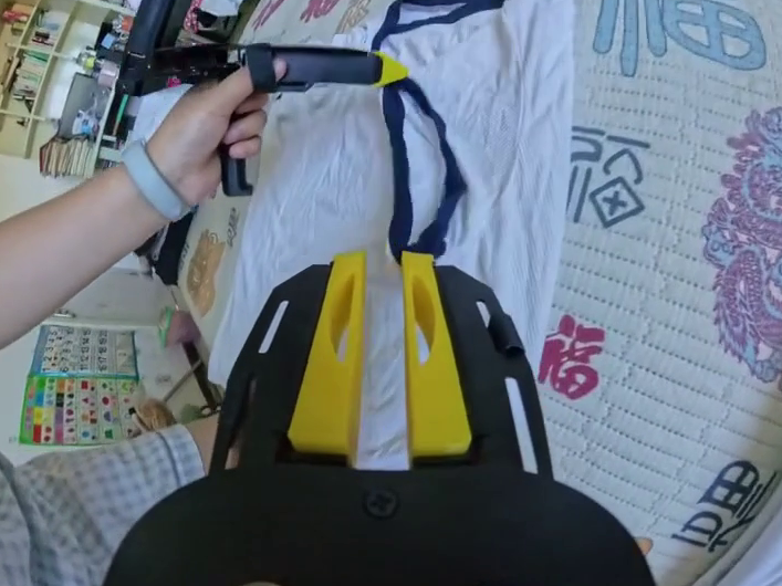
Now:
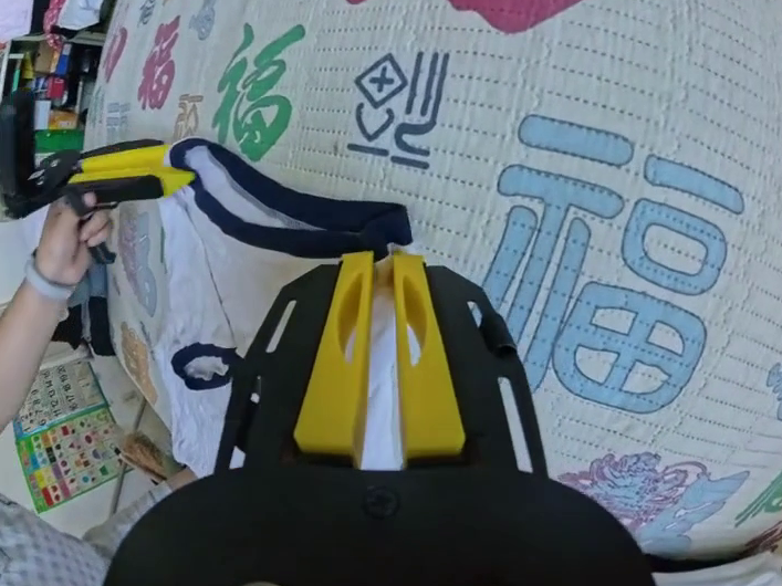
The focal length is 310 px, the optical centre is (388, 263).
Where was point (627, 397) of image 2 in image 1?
[732, 57]
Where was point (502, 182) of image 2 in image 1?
out of view
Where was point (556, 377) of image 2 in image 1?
[674, 45]
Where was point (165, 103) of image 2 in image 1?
[332, 10]
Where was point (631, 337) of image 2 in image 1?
[707, 19]
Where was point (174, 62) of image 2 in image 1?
out of view
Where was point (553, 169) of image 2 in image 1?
out of view
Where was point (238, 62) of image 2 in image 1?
out of view
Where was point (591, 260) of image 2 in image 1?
out of view
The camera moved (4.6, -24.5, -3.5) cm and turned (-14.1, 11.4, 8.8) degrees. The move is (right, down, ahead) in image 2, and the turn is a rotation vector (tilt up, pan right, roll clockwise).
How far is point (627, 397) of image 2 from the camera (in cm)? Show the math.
In image 1: (732, 57)
Lens distortion: too large to triangulate
Estimated depth ≈ 12.3 cm
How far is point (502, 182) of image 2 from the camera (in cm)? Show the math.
In image 1: out of view, so can't triangulate
Estimated depth ≈ 13.5 cm
